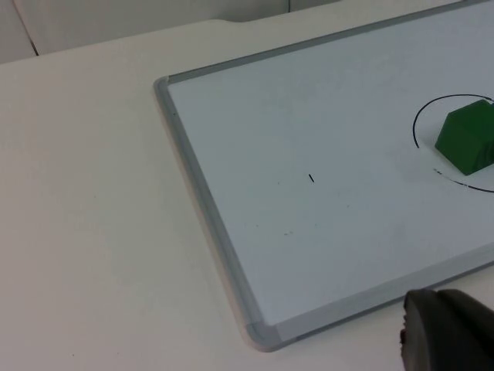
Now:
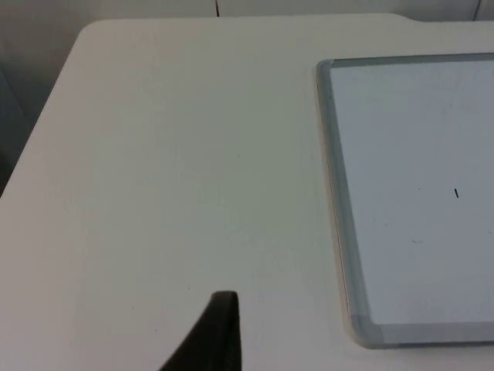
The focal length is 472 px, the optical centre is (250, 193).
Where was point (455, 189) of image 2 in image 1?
[309, 175]
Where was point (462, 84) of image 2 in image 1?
[292, 75]
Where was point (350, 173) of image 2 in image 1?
[213, 184]
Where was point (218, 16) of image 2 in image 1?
[37, 55]
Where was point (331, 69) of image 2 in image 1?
[169, 86]
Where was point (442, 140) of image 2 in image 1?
[287, 131]
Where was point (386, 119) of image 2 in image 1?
[233, 123]
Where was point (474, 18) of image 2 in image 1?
[289, 11]
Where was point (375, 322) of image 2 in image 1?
[270, 324]
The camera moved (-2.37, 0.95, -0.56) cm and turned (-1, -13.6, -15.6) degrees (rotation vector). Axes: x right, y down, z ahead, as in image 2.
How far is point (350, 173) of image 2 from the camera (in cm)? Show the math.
Match in image 1: (213, 184)
Lens distortion: small
With the camera's turn undone = (213, 184) rotated by (1, 13.6, 15.6) degrees = (329, 181)
Parallax in x = 329 - 350 = -21 px
Pixels from centre = 329 - 250 = 79 px
Depth = (focal length * move right - pixels from centre * move ahead) / parallax = (472 * (-2.37) - 79 * (-0.56)) / (-21) = (-1118.64 - (-44.24)) / (-21) = -1074.4 / (-21) = 51.2 cm
